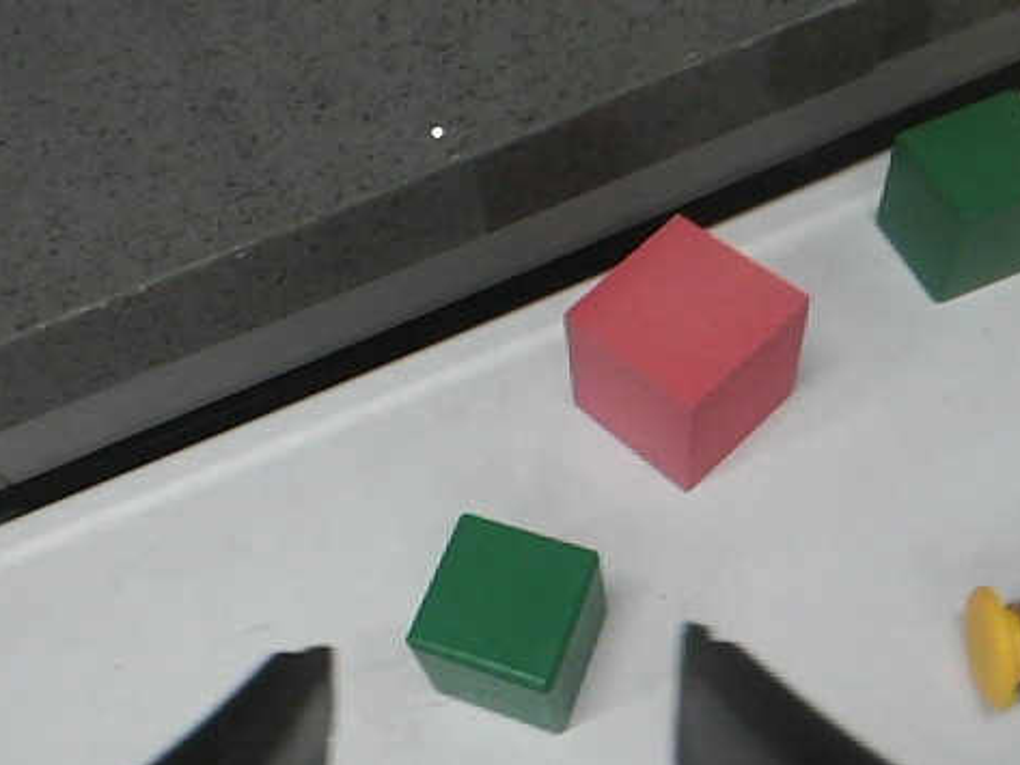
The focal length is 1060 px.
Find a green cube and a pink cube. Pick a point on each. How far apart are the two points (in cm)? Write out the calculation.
Green cube: at (510, 615), depth ≈ 33.4 cm
Pink cube: at (688, 335), depth ≈ 36.3 cm
Difference in the image plane ≈ 11.1 cm
Depth difference = 36.3 − 33.4 = 2.9 cm
Distance = √(difference in the image plane² + depth difference²) = √(11.1² + 2.9²) = 11.5 cm
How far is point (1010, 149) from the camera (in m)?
0.388
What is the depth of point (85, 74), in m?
0.423
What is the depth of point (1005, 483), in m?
0.383
